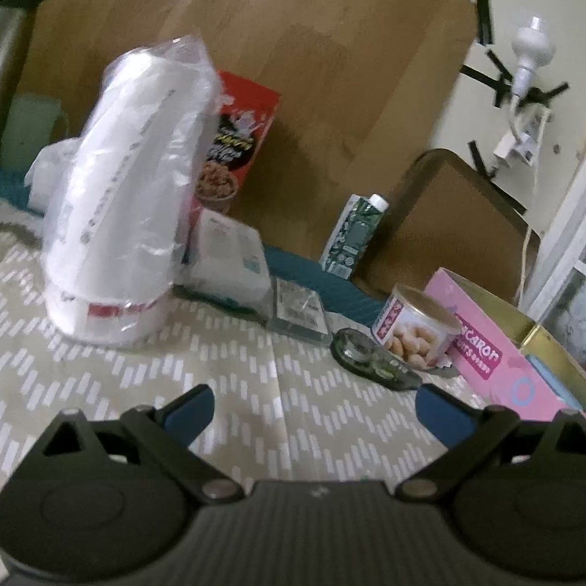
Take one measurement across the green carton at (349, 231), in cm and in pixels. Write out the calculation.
True size ~ 5.4 cm
Edges: (336, 224), (368, 242)
Size in pixels = sqrt((368 - 336)**2 + (242 - 224)**2) = 37 px
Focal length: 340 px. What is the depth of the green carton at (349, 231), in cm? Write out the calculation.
Distance from the camera = focal length * true size / size in pixels = 340 * 5.4 / 37 = 49.6 cm
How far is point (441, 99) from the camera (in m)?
0.439
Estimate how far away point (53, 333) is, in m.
0.145
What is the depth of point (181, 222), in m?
0.166
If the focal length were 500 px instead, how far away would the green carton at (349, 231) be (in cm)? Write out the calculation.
Distance from the camera = focal length * true size / size in pixels = 500 * 5.4 / 37 = 73.0 cm
